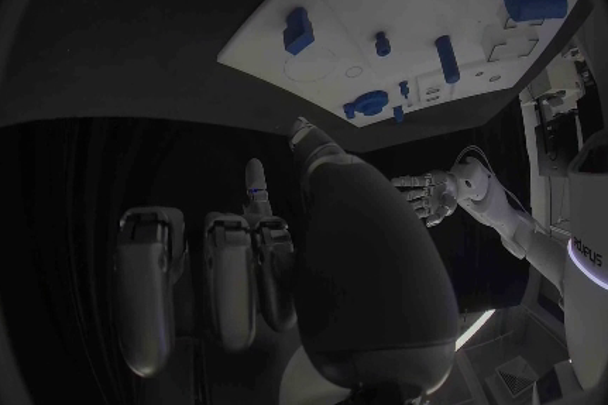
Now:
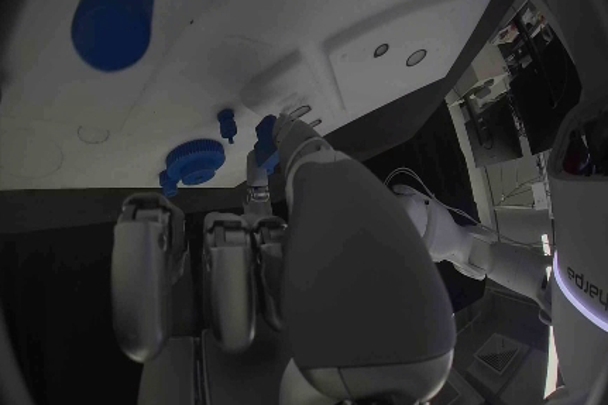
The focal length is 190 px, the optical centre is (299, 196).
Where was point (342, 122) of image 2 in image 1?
[446, 100]
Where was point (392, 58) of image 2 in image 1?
[484, 77]
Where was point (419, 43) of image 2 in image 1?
[498, 73]
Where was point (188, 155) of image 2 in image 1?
[379, 98]
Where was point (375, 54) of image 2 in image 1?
[477, 75]
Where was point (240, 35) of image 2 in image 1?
[435, 59]
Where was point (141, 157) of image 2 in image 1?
[353, 91]
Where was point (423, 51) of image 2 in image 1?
[500, 76]
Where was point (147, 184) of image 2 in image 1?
[332, 108]
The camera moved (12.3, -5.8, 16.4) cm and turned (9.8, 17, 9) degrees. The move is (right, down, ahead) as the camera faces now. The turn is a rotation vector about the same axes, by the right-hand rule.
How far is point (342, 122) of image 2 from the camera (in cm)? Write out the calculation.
In image 1: (446, 100)
Lens distortion: too large to triangulate
Estimated depth ≈ 25.2 cm
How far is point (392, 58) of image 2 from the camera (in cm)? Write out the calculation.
In image 1: (484, 77)
Lens distortion: too large to triangulate
Estimated depth ≈ 13.4 cm
